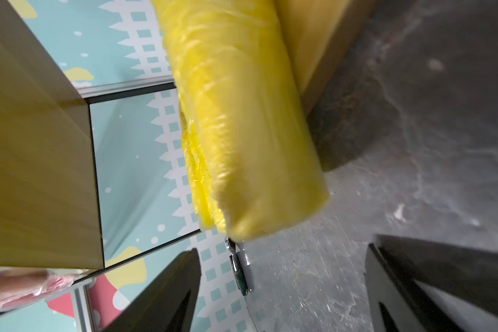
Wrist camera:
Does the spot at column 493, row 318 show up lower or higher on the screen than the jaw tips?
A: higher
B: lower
B
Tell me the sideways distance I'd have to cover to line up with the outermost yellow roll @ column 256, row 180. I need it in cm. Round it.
1 centimeter to the left
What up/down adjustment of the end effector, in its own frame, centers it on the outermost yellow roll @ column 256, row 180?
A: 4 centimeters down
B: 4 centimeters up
B
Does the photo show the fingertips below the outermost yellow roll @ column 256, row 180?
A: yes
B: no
A
